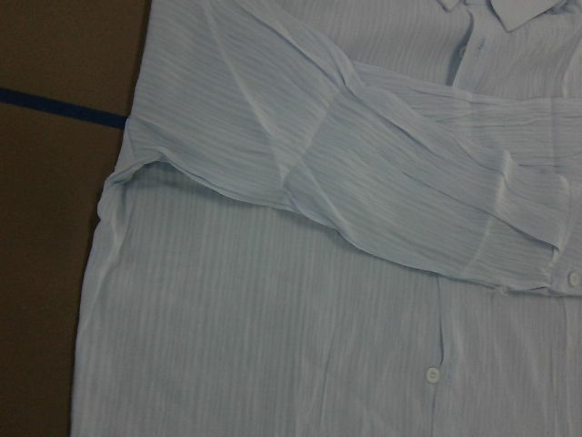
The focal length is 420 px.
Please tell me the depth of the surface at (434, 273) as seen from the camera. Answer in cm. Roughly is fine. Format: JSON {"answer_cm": 35}
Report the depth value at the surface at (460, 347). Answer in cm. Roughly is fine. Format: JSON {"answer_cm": 35}
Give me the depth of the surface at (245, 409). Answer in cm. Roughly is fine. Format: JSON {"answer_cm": 30}
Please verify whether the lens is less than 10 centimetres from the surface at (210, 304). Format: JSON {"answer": false}
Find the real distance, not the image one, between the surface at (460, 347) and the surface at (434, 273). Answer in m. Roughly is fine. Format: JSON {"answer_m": 0.07}
